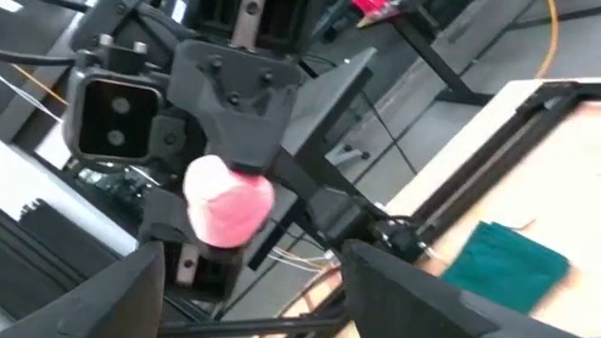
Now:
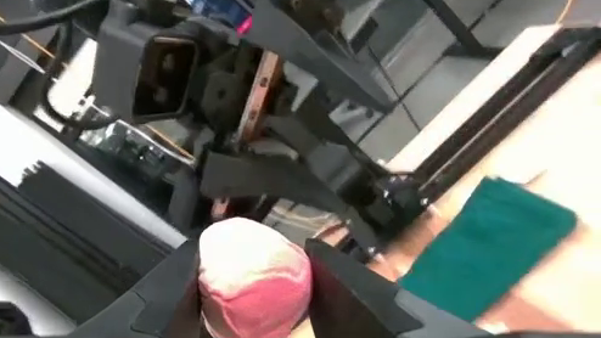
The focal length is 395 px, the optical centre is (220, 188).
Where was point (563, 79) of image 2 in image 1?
[549, 129]
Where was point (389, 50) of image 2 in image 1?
[383, 95]
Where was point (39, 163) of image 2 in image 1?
[38, 200]
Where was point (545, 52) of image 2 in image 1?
[530, 105]
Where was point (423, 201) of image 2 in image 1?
[421, 244]
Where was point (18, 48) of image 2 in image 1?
[24, 88]
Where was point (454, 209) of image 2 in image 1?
[451, 253]
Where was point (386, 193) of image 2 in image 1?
[385, 236]
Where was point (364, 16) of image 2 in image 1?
[359, 65]
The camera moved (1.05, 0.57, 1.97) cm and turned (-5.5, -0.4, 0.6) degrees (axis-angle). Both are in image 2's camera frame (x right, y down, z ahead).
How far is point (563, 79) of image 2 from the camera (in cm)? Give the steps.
In image 1: (549, 129)
Lens distortion: small
With the camera's turn undone = (549, 129) rotated by (5.5, 0.4, -0.6) degrees = (559, 85)
Shift in y = 85 − 79 = 6 px, too small to triangulate
Depth by eye ≈ 53.8 cm
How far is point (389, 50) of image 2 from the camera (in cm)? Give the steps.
In image 1: (383, 95)
Lens distortion: small
With the camera's turn undone = (383, 95) rotated by (5.5, 0.4, -0.6) degrees = (390, 52)
Shift in y = 52 − 50 = 2 px, too small to triangulate
Depth by eye ≈ 337.7 cm
